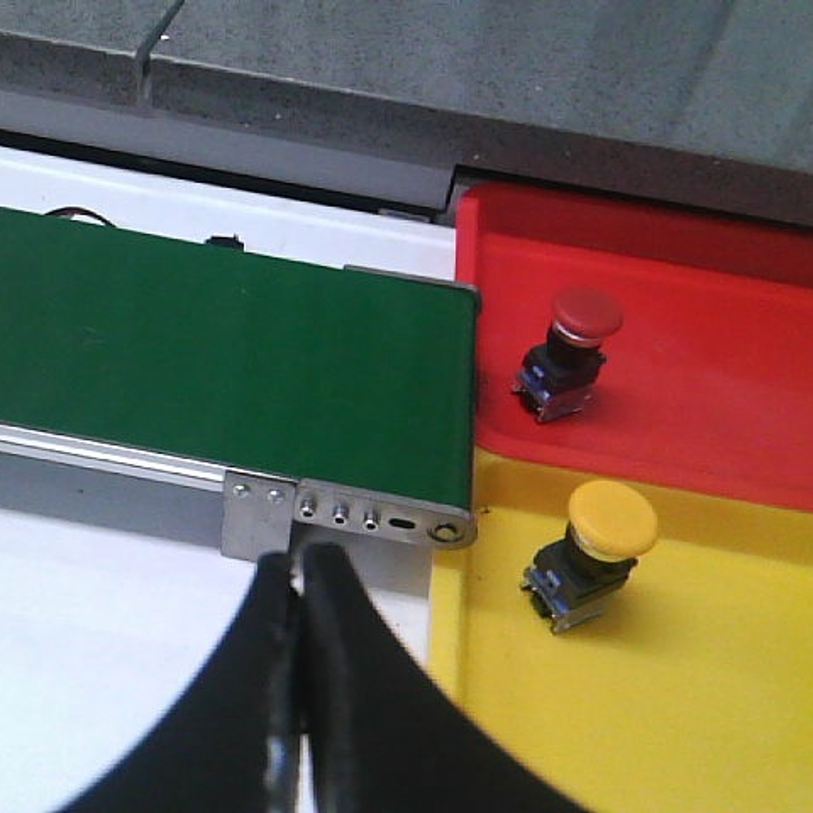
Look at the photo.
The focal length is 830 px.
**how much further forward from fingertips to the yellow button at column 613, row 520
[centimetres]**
21.6 centimetres

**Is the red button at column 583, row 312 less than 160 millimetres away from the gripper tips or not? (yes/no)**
no

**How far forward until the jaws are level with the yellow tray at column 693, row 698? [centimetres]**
21.3 centimetres

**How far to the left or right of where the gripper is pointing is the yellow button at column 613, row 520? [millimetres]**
131 millimetres to the right

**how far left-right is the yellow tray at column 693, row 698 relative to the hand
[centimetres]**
17.8 centimetres to the right

